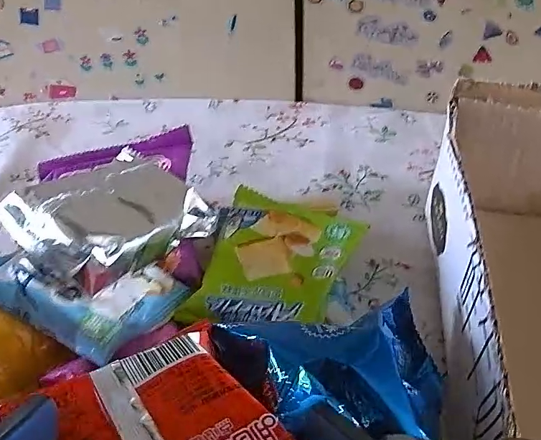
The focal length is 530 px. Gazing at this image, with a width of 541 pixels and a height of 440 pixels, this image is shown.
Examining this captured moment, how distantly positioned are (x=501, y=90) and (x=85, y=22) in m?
0.288

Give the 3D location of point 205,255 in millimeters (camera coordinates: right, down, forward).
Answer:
(-31, 17, 256)

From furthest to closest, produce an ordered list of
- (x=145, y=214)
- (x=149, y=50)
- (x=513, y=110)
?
1. (x=149, y=50)
2. (x=513, y=110)
3. (x=145, y=214)

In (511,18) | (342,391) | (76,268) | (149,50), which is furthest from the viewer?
(149,50)

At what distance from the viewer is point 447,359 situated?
0.230m

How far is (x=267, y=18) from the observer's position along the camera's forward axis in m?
0.357

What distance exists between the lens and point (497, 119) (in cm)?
25.4

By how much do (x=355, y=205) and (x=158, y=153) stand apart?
0.389 ft

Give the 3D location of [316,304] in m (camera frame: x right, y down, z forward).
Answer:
(0.020, 0.036, 0.230)

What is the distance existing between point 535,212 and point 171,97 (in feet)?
0.907

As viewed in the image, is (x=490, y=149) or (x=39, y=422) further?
(x=490, y=149)

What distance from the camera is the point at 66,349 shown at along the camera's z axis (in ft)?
0.699

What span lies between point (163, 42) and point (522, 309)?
29.7 cm

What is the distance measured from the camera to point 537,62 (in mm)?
355

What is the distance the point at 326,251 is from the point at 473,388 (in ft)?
0.307

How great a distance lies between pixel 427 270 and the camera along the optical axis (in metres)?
0.278

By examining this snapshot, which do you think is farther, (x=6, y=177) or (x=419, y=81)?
(x=419, y=81)

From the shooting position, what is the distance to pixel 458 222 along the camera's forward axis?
0.229 meters

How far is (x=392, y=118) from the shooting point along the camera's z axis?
0.392 metres

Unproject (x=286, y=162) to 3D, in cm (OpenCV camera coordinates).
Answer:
(1.1, -3.8, 35.2)

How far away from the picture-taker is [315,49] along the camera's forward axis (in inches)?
14.63

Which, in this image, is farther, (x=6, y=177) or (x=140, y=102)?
(x=140, y=102)

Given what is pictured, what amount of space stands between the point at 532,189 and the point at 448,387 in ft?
0.422
